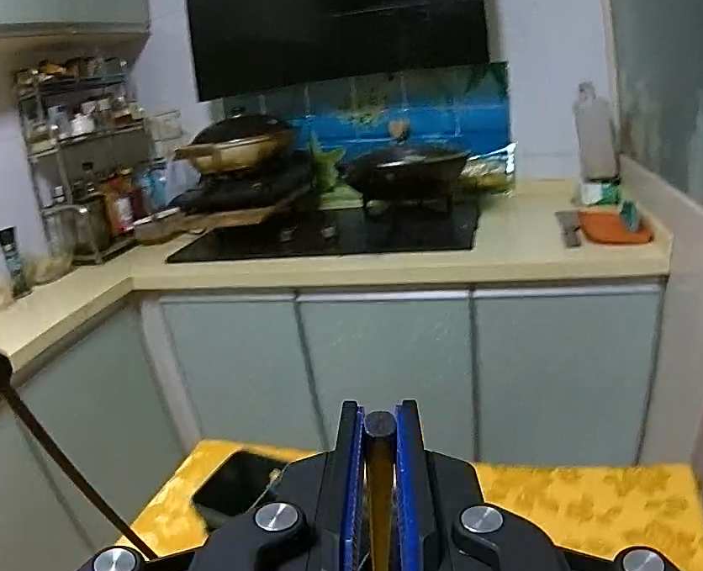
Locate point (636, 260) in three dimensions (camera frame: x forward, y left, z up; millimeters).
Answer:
(863, -529, 49)

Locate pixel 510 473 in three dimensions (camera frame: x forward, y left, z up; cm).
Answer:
(56.5, -18.7, -22.3)

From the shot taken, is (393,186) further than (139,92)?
No

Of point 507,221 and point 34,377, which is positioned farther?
point 507,221

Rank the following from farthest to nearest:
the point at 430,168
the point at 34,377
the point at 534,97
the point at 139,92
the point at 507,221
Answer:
the point at 139,92
the point at 534,97
the point at 507,221
the point at 430,168
the point at 34,377

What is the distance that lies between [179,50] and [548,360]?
1439 mm

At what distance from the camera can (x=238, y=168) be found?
1.24 m

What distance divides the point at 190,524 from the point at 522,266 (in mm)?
712

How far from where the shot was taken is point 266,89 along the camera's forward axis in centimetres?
150.0

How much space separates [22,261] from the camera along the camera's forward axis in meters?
1.16

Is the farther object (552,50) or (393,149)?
(552,50)

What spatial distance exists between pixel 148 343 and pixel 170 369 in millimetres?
88

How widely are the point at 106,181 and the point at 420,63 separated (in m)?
0.98

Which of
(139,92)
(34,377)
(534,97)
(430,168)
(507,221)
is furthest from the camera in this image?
(139,92)

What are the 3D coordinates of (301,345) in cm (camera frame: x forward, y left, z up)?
(112.9, 11.0, -13.0)

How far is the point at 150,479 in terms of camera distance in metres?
1.24

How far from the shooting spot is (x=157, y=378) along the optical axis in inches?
51.26

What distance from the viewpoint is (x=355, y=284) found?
3.430ft

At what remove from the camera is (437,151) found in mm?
1121

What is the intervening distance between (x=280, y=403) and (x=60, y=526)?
0.60 meters

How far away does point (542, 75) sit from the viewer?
127.9 cm

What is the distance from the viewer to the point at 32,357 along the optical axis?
880 millimetres

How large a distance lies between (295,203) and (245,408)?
569 millimetres
